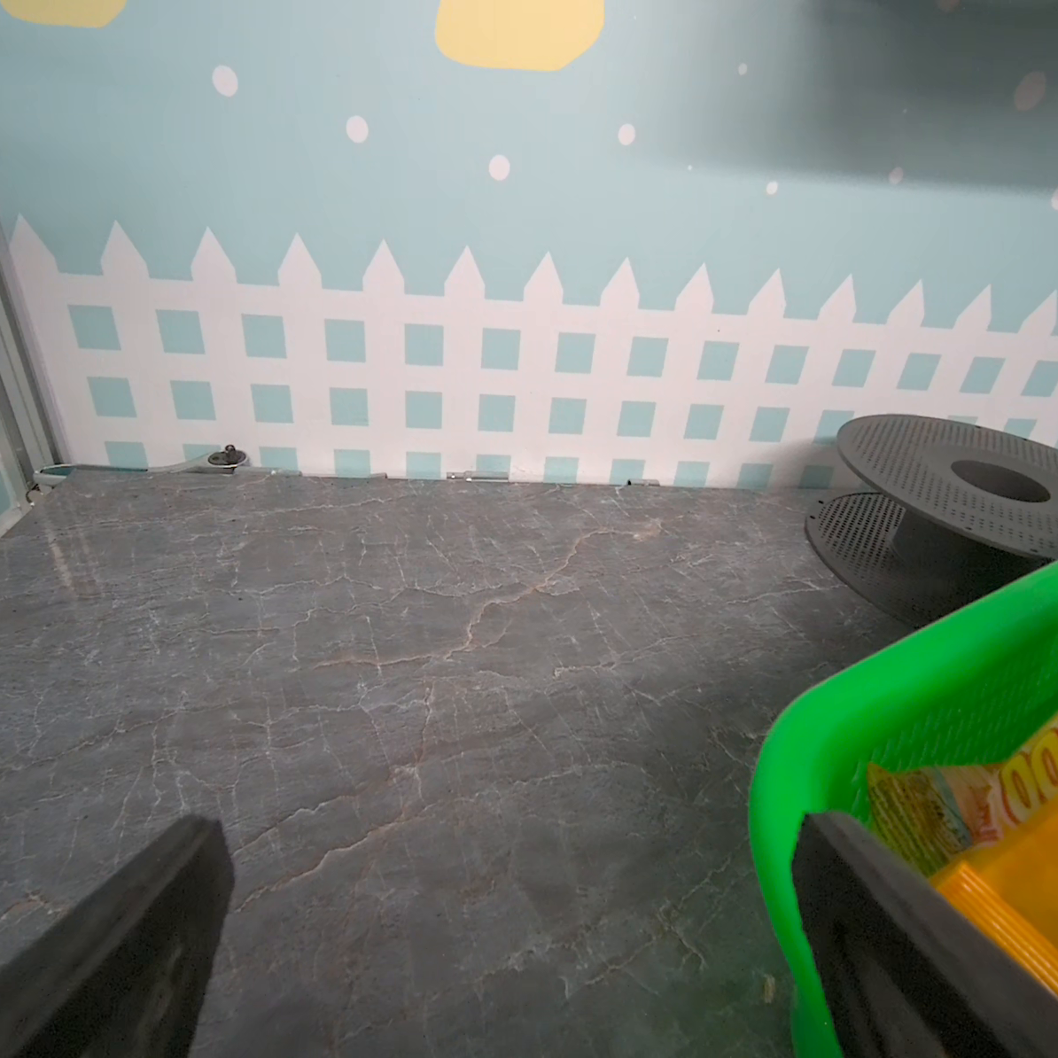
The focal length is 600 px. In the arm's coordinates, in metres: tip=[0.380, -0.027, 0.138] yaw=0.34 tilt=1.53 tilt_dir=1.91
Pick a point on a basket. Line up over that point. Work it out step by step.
Basket: at (945, 699)
Where the gripper would land: below the picture
Gap right in the picture ≈ 0.147 m
Gap up in the picture ≈ 0.082 m
Picture right, in the arm's axes = (cos(yaw), sin(yaw)) = (cos(0.34), sin(0.34)) = (0.943, 0.333)
Picture up, in the arm's axes = (-sin(yaw), cos(yaw)) = (-0.333, 0.943)
Move = gap right × picture right + gap up × picture up = 0.147 × (0.943, 0.333) + 0.082 × (-0.333, 0.943) = (0.111, 0.126) m
Goal = tip + move = (0.380, -0.027) + (0.111, 0.126) = (0.491, 0.099) m
Distance to move = √(0.111² + 0.126²) = 0.168 m
Lined up before the move (within 0.02 m)? 0.168 ≥ 0.02, so no
